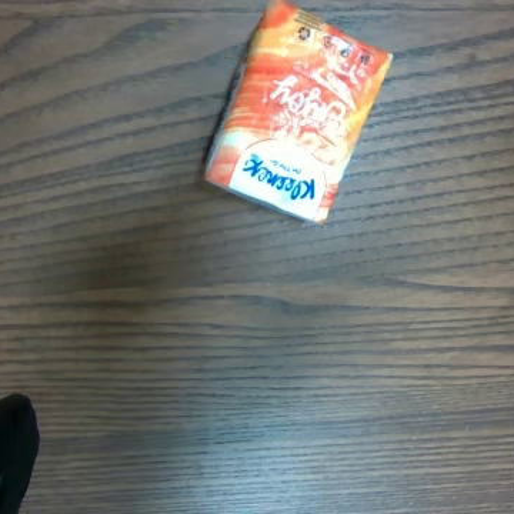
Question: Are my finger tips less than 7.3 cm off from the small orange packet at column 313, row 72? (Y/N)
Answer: N.

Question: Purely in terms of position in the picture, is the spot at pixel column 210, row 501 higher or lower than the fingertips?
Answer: Lower.

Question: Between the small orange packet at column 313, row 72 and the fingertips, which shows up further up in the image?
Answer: The small orange packet at column 313, row 72.

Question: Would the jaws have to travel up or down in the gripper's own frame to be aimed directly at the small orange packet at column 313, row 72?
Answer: Up.

